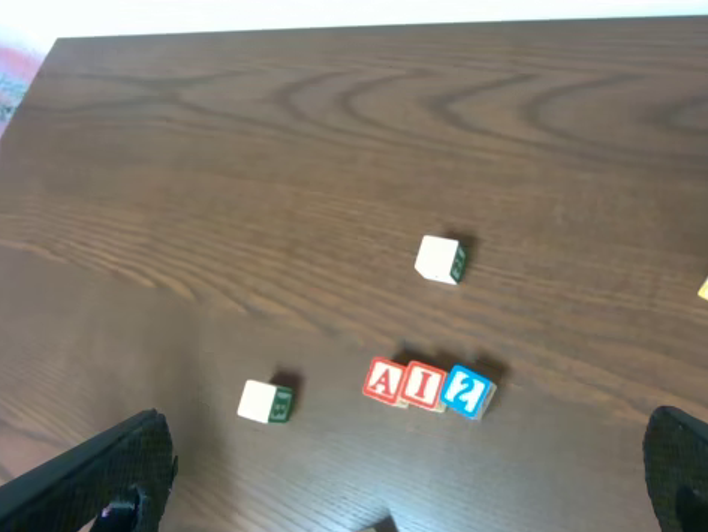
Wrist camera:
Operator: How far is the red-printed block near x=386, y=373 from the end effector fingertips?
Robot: Approximately 11.3in.
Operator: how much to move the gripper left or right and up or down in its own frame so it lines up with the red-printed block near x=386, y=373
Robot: 0.5in left, 6.3in down.
